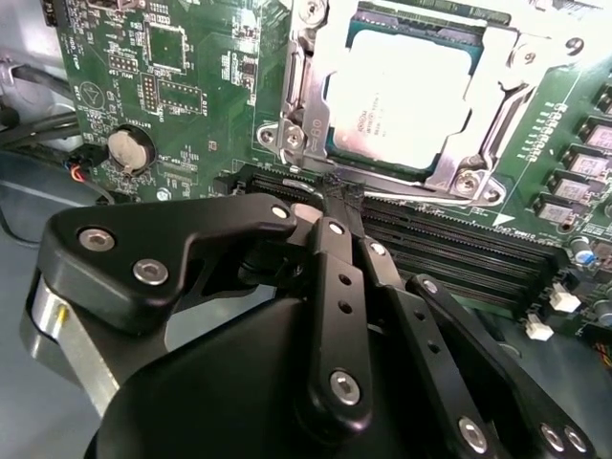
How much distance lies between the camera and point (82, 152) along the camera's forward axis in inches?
7.13

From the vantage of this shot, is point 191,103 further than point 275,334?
Yes

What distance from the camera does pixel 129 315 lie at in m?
0.067

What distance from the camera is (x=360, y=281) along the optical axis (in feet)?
0.315

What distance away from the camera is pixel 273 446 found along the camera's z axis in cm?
5.7

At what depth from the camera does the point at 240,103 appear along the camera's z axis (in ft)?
0.509

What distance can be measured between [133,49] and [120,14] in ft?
0.041

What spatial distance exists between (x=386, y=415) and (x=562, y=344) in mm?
154

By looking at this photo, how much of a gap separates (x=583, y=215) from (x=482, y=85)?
69 mm

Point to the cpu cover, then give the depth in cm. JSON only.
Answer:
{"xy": [308, 86], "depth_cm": 13.7}

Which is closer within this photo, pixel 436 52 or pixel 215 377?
pixel 215 377

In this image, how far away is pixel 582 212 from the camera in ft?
0.475

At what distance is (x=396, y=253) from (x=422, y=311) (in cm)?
8.2

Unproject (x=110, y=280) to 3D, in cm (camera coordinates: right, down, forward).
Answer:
(-3.4, 0.9, 6.7)

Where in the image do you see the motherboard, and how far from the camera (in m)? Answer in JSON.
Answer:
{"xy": [192, 77], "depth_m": 0.154}

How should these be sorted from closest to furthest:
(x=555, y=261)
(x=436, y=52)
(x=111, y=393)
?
(x=111, y=393) → (x=436, y=52) → (x=555, y=261)

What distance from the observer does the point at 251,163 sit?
17.1 centimetres

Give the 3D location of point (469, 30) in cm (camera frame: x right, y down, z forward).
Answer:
(5.1, -6.1, 11.6)

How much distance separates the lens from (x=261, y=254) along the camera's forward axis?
0.361 feet
